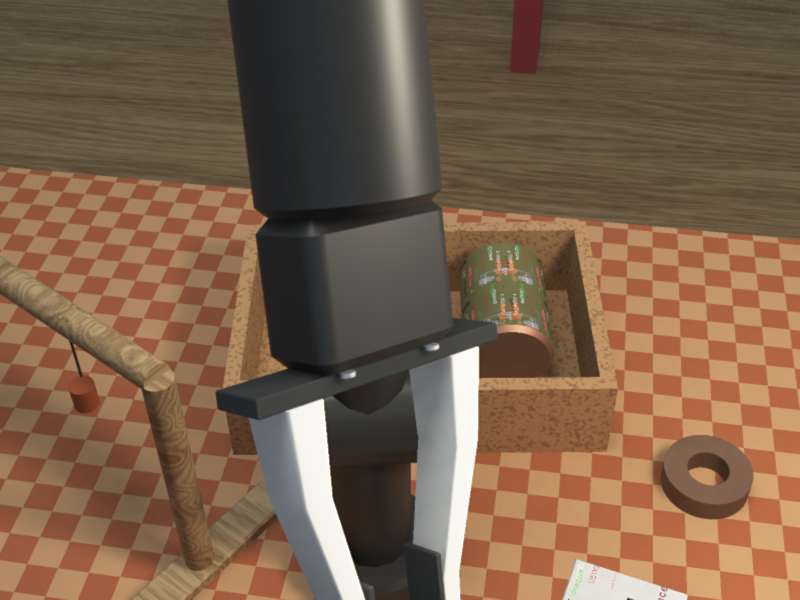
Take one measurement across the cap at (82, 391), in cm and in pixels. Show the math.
Physical span ~ 2.6 cm
Edges: (78, 376), (89, 412)
Span in the image = sqrt((89 - 78)**2 + (412 - 376)**2) = 38 px
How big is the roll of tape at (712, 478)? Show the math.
Physical span ~ 6.6 cm
Edges: (663, 462), (749, 491)
Span in the image = sqrt((749 - 663)**2 + (491 - 462)**2) = 91 px
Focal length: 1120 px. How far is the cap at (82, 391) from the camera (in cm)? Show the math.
Depth = focal length * physical span / span in the image = 1120 * 2.6 / 38 = 76.6 cm
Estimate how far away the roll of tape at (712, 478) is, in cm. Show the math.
Depth = focal length * physical span / span in the image = 1120 * 6.6 / 91 = 81.2 cm
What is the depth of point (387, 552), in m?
0.78
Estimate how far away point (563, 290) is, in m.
1.03
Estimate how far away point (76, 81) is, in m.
2.70
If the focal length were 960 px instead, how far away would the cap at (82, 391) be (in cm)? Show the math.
Depth = focal length * physical span / span in the image = 960 * 2.6 / 38 = 65.7 cm
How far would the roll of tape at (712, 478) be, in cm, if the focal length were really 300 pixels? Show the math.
Depth = focal length * physical span / span in the image = 300 * 6.6 / 91 = 21.8 cm
